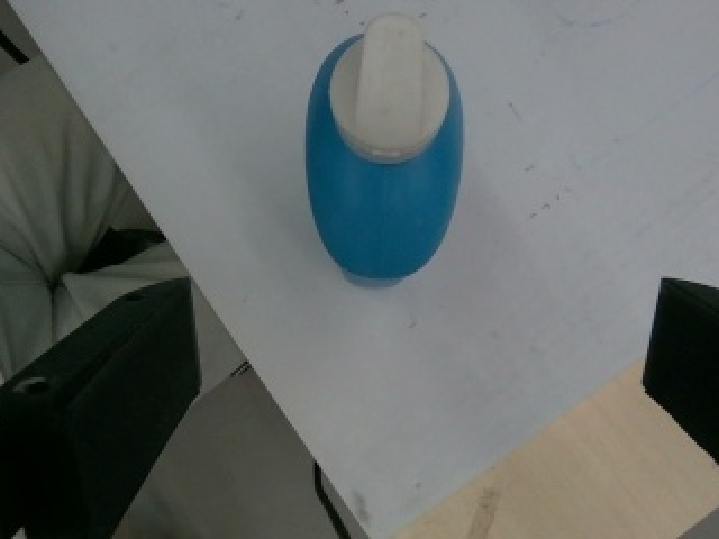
Distance of pixel (623,416) from the lens in mm? Tell me briefly.
324 mm or so.
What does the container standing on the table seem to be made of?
It seems to be made of plastic.
How far does the camera sit from the bottle @ (385,169) in mm? Tell me briefly.
144 mm or so.
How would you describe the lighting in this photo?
Rather dim and soft
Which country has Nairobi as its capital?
Nairobi is the capital of Kenya.
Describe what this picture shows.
A blue bottle with a white cap stands on a white surface near a table edge, seen from above between two dark gripper fingers.
